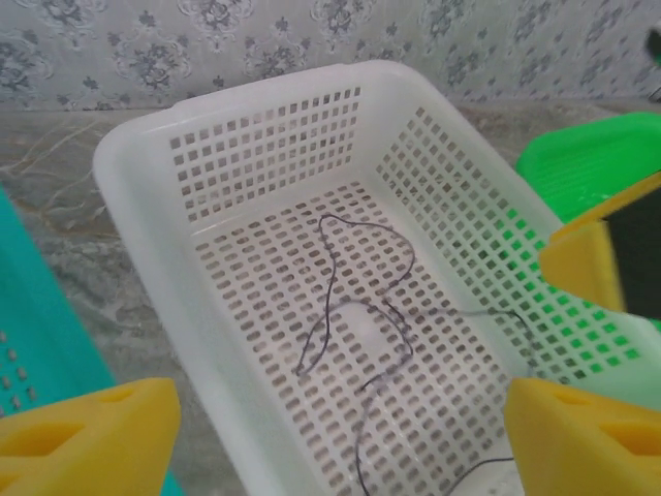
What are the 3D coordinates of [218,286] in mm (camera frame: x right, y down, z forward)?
(-92, 30, 318)

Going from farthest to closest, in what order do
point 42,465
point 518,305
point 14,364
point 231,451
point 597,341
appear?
point 518,305, point 597,341, point 14,364, point 231,451, point 42,465

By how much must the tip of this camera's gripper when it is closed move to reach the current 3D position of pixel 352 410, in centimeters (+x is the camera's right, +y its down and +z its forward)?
(1.1, 8.3, 20.2)

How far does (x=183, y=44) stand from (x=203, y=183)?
0.486 ft

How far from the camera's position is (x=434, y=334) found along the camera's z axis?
0.340m

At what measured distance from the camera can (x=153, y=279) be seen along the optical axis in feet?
0.683

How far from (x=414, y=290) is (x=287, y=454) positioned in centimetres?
16.6

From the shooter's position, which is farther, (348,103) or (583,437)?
(348,103)

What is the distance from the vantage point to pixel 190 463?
26.1 centimetres

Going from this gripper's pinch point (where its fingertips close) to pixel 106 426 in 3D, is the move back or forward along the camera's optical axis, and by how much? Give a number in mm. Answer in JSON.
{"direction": "back", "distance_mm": 25}

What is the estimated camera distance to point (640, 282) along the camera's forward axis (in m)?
0.139

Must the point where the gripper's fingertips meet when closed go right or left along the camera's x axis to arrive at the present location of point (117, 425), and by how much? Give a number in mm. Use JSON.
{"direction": "left", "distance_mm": 39}

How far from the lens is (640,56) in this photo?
22.54 inches

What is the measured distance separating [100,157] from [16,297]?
0.120 m

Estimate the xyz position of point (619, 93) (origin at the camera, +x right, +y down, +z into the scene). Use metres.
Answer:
(0.451, -0.247, 0.637)

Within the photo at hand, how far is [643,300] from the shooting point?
0.458ft

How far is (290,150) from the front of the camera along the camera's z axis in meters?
0.353

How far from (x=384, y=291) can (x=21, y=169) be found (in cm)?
32.1

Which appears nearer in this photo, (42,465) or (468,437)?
(42,465)

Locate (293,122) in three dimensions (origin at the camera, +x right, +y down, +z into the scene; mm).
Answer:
(-34, -104, 334)

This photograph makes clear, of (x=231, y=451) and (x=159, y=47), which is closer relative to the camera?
(x=231, y=451)

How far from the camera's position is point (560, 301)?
0.301 metres

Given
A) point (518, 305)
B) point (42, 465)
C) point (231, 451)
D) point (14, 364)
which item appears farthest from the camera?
point (518, 305)

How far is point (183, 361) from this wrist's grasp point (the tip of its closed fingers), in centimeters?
12.5

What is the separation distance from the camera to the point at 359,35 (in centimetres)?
41.1

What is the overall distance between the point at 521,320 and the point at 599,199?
24.7 cm

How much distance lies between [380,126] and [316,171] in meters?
0.072
